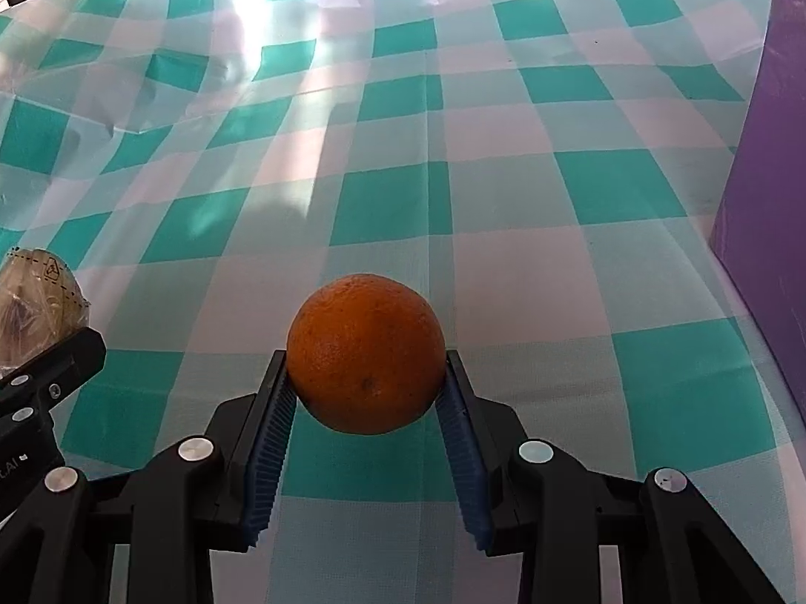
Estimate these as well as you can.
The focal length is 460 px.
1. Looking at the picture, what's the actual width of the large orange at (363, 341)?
3.6 cm
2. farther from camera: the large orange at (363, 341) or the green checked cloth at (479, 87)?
the green checked cloth
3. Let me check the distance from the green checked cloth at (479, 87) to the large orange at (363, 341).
24.2 cm
